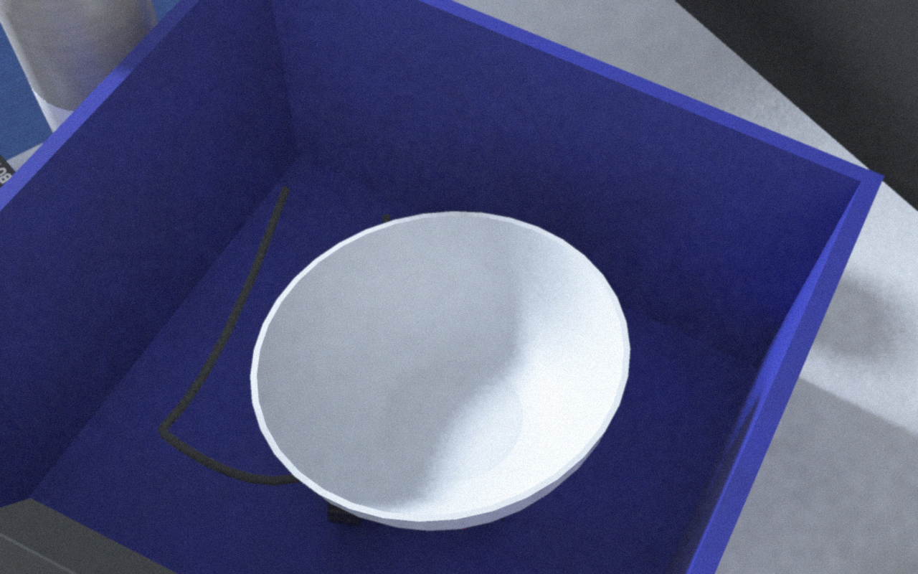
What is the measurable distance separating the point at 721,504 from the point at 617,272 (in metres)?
0.294

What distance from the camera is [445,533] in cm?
69.4

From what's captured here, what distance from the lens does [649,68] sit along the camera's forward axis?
2.973 feet

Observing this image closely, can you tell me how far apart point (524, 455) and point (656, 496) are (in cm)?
18.6

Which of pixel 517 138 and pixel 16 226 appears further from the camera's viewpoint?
pixel 517 138

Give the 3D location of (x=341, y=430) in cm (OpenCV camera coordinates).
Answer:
(-6.2, 7.5, 57.1)

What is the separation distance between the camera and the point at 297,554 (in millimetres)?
685

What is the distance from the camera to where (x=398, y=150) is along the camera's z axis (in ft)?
2.534

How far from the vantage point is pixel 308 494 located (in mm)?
706

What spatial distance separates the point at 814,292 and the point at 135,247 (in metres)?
0.411

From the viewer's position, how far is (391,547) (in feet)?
2.260

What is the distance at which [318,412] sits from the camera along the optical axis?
0.568 meters

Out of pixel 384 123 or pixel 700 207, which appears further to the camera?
pixel 384 123

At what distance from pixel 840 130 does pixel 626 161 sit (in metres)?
0.378

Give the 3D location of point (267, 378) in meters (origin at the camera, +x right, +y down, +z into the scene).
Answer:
(-0.096, 0.046, 0.544)

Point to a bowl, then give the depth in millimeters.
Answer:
[440, 369], 601 millimeters

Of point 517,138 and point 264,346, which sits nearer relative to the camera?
point 264,346

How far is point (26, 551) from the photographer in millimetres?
445
